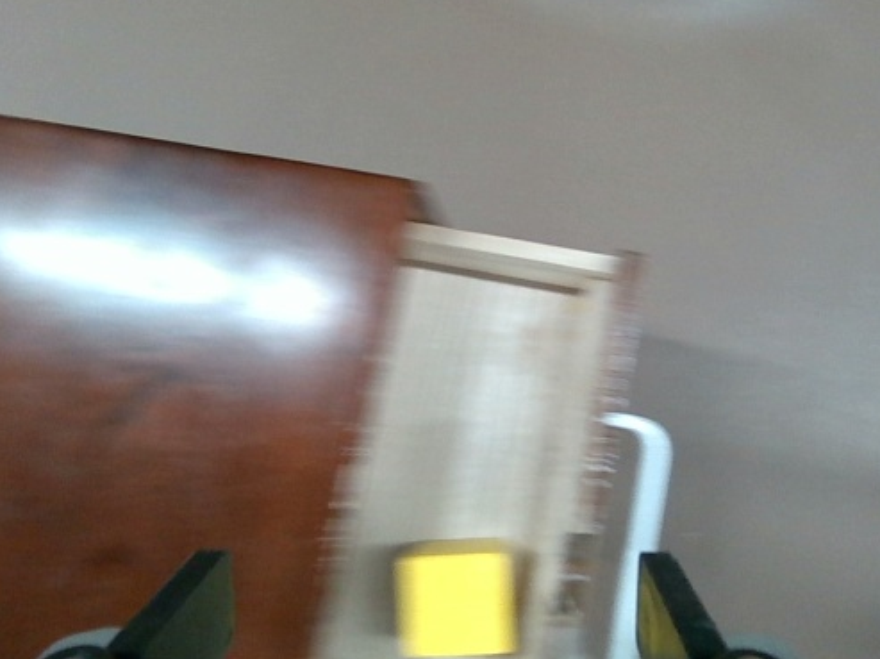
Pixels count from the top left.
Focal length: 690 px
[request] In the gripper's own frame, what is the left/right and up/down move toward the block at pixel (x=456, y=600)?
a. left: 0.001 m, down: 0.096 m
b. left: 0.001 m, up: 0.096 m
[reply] a
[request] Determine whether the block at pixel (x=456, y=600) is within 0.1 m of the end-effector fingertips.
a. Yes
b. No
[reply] b
